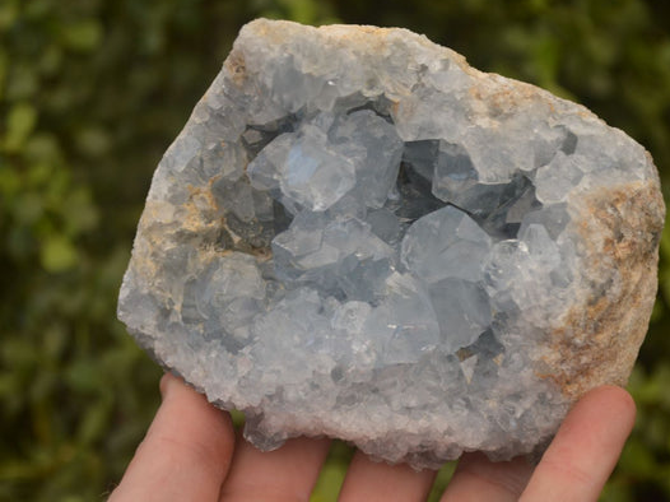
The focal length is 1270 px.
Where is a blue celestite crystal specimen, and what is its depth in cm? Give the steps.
Location: (394, 246)
Opposite edges: (145, 215), (654, 280)
Size in pixels = √((654 - 145)² + (280 - 215)²) = 513 px
True size ≈ 12.3 cm
Distance from the camera = focal length × true size / size in pixels = 1270 × 12.3 / 513 = 30.5 cm
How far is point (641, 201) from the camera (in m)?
0.302
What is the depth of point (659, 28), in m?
0.442
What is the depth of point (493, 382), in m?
0.305
